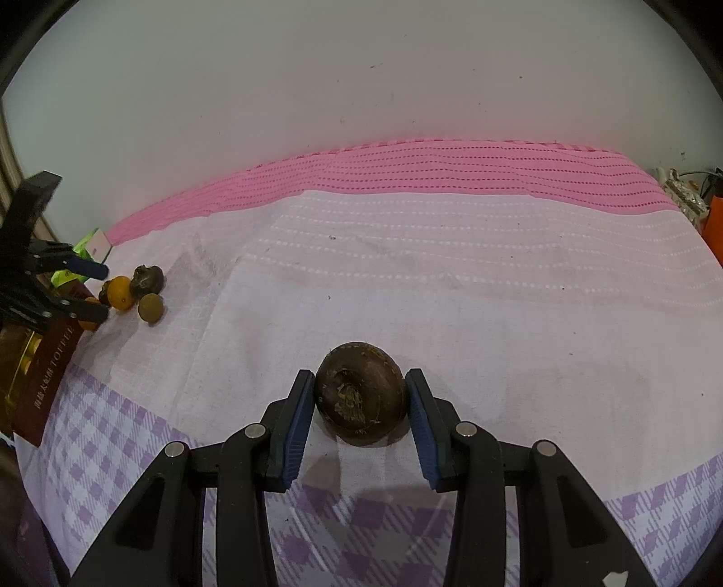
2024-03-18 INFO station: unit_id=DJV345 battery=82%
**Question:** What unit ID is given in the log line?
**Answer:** The unit ID is DJV345.

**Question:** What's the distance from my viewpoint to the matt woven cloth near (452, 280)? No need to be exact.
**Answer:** 0.16 m

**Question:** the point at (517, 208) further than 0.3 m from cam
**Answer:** No

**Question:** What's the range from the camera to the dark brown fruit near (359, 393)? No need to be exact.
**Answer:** 0.10 m

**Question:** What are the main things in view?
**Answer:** Grippers, round fruit-like items, a tablecloth, a dark box

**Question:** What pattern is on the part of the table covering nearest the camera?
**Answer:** It has a purple and white checked pattern.

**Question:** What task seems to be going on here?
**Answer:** A gripper seems to be picking up or placing a round, dark brown item.

